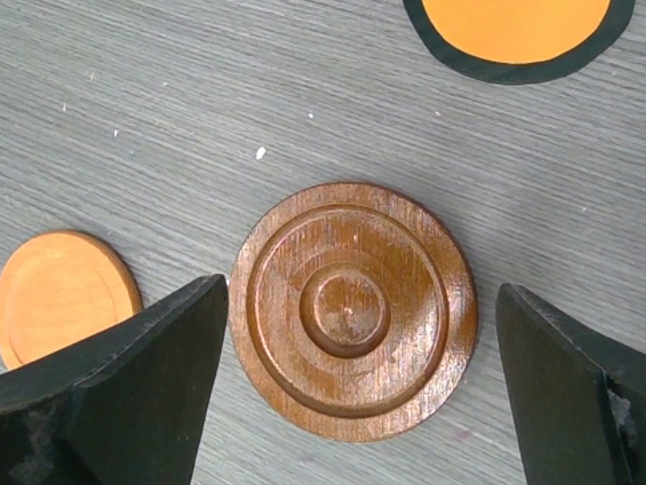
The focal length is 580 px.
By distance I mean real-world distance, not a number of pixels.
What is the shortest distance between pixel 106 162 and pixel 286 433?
0.160m

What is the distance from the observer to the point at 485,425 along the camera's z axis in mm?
235

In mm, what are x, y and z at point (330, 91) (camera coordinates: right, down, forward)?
(4, -66, 252)

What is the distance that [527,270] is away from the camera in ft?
0.741

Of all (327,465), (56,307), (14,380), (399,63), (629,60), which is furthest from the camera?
(56,307)

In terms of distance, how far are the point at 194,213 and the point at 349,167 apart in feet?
0.262

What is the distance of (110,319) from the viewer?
0.955ft

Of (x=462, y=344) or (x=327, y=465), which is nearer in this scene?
(x=462, y=344)

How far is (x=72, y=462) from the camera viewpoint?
0.078 m

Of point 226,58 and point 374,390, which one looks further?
point 226,58

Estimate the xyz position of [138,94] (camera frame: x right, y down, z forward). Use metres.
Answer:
(-0.090, -0.073, 0.288)

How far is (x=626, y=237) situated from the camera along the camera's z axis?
212 mm

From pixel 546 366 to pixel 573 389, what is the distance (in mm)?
14

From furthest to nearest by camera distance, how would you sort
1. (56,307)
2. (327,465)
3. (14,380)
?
(56,307) > (327,465) > (14,380)

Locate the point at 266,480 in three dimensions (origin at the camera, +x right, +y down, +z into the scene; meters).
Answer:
(-0.026, 0.110, 0.272)

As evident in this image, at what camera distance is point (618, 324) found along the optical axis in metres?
0.215

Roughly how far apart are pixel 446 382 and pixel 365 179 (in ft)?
0.298

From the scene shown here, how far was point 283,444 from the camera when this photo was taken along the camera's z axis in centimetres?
26.8

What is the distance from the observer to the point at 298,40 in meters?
0.257

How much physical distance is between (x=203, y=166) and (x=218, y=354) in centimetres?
14.6

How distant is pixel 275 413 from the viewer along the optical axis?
269 millimetres

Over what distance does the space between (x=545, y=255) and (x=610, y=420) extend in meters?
0.155

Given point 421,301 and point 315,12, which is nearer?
point 421,301
